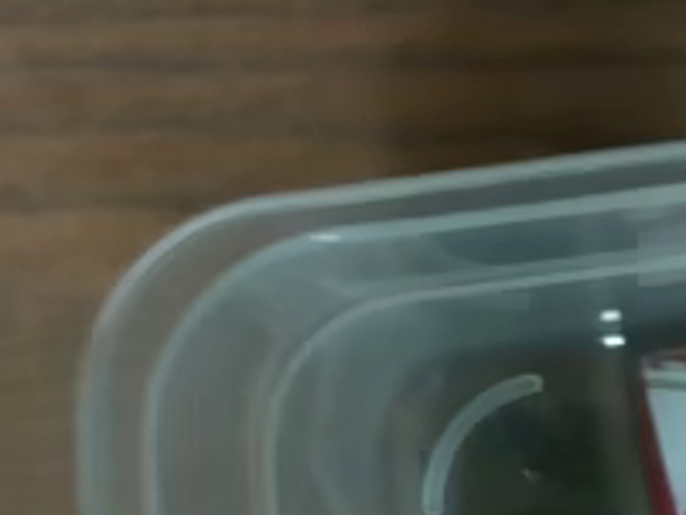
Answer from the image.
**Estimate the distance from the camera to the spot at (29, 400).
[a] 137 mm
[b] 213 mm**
[b] 213 mm

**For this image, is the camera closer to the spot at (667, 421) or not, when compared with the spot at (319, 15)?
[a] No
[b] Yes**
[b] Yes

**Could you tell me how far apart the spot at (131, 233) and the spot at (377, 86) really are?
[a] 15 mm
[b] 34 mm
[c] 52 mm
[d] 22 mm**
[c] 52 mm

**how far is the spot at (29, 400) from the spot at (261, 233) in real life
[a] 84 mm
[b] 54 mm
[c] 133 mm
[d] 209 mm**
[b] 54 mm

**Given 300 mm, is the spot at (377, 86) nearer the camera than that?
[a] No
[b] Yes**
[b] Yes

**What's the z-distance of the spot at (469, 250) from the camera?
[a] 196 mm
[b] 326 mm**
[a] 196 mm

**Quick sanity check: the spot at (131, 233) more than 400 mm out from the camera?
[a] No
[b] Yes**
[a] No

